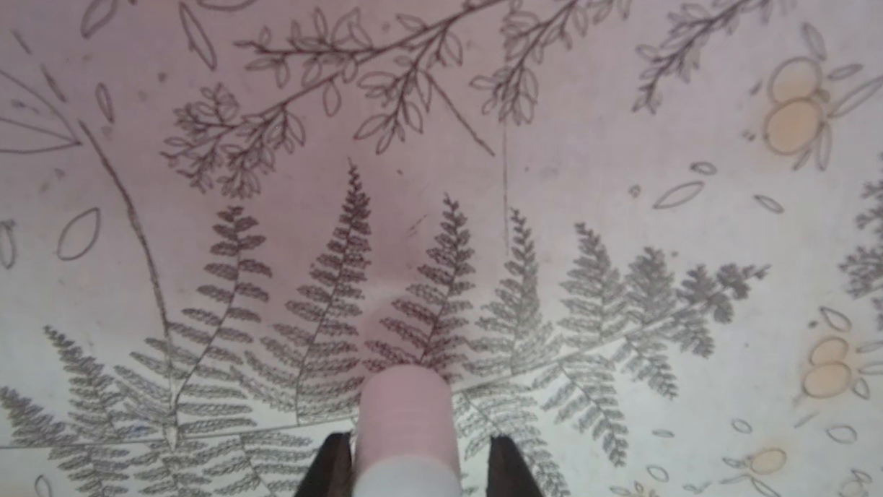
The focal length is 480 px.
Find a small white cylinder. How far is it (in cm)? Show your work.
Pixel: (409, 452)
Endpoints: (356, 449), (457, 449)
Size in the image = 457 − 356 = 101 px
Physical size ≈ 1.8 cm
Distance = focal length × physical size / size in the image = 480 × 1.8 / 101 = 8.6 cm
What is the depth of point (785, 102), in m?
0.08
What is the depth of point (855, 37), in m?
0.08
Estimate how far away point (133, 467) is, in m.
0.10
